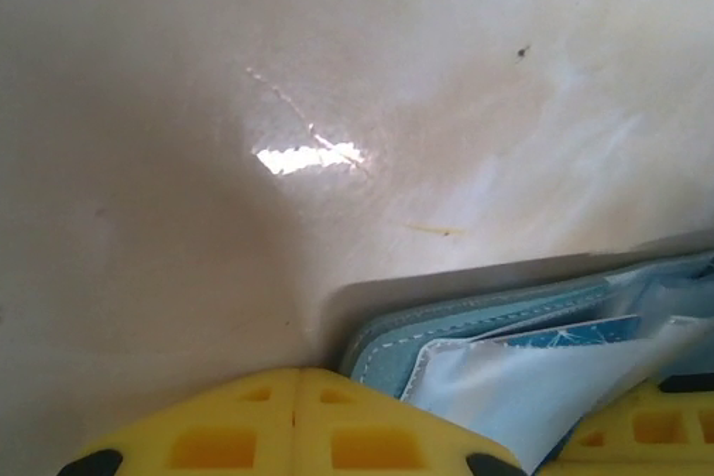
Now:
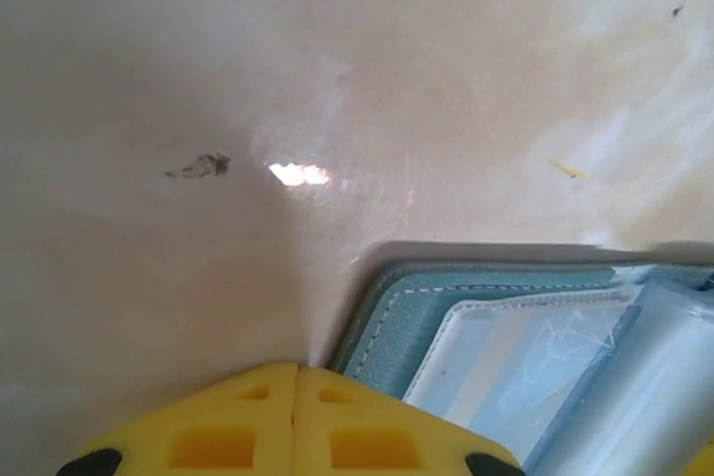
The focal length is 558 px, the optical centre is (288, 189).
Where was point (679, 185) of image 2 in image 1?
[595, 210]
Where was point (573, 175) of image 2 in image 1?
[446, 233]
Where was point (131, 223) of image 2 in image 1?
out of view
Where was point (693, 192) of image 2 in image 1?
[617, 212]
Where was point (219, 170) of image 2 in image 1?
out of view
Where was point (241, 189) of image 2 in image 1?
[27, 334]
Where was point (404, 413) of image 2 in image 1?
on the gripper
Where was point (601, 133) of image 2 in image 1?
[467, 187]
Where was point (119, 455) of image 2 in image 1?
on the gripper
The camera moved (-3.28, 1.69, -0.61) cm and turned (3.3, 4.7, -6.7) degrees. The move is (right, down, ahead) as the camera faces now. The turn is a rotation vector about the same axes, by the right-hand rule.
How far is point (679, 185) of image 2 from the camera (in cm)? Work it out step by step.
In image 1: (595, 210)
Lens distortion: small
Corrected for the turn = (595, 210) rotated by (-3.3, -4.7, 6.7) degrees = (533, 273)
Disparity in x = 533 - 679 = -146 px
Pixels from centre = 533 - 288 = 245 px
Depth = (focal length × move right - pixels from centre × move ahead) / disparity = (558 × (-3.28) - 245 × (-0.61)) / (-146) = (-1830.24 - (-149.45)) / (-146) = -1680.79 / (-146) = 11.5 cm
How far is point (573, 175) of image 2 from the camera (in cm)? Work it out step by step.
In image 1: (446, 233)
Lens distortion: small
Corrected for the turn = (446, 233) rotated by (-3.3, -4.7, 6.7) degrees = (391, 280)
Disparity in x = 391 - 573 = -182 px
Pixels from centre = 391 - 288 = 103 px
Depth = (focal length × move right - pixels from centre × move ahead) / disparity = (558 × (-3.28) - 103 × (-0.61)) / (-182) = (-1830.24 - (-62.83)) / (-182) = -1767.41 / (-182) = 9.7 cm
